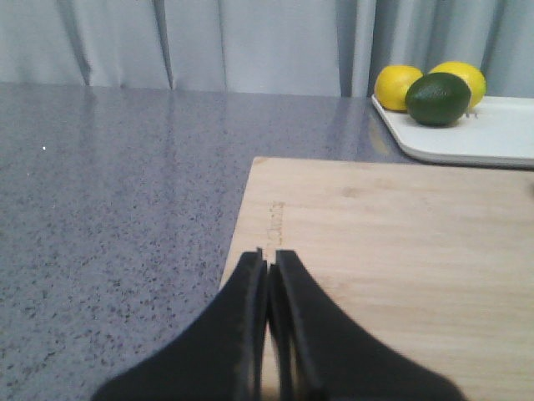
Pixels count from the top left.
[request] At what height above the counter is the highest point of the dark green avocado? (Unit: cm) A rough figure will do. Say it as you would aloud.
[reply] six centimetres
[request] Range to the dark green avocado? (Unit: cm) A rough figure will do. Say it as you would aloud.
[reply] forty-nine centimetres
